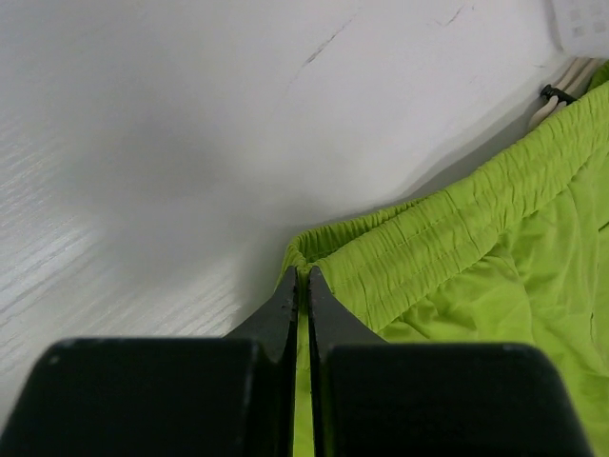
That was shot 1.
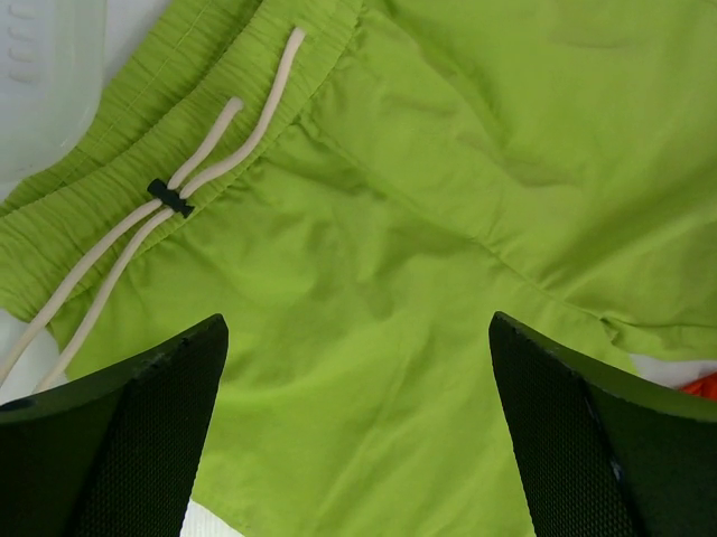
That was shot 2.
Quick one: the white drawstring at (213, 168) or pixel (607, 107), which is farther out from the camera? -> pixel (607, 107)
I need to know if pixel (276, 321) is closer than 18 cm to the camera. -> No.
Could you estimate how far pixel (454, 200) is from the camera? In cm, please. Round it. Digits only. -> 27
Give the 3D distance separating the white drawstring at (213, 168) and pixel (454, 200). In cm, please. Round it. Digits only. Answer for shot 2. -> 15
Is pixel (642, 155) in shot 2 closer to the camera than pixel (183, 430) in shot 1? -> No.
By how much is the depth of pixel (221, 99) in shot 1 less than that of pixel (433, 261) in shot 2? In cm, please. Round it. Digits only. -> 12
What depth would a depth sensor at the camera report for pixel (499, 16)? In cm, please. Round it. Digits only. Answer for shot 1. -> 23
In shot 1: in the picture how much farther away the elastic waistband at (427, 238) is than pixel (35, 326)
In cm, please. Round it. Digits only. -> 5
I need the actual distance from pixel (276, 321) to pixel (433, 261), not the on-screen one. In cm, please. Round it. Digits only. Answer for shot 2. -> 11
